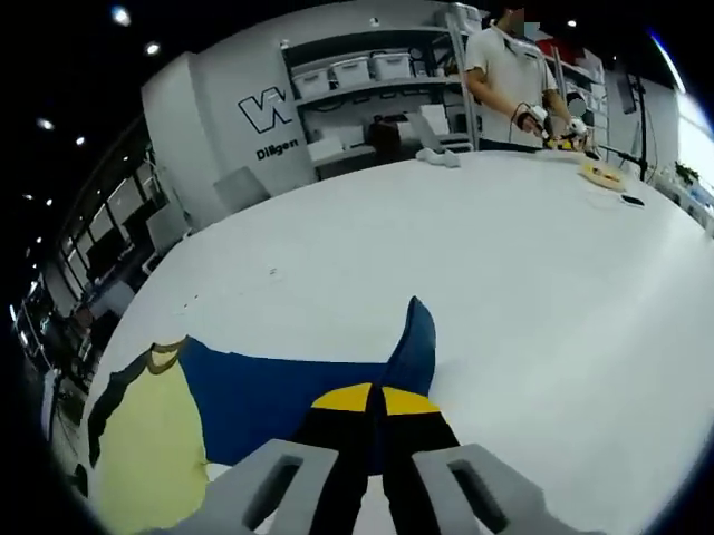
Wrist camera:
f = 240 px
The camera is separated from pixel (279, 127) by 192.2 cm.
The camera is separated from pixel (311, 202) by 67.2 cm.
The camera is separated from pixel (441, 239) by 36.4 cm.
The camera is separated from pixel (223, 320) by 32.4 cm.
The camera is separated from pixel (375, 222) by 45.8 cm.
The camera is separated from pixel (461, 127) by 195.7 cm.
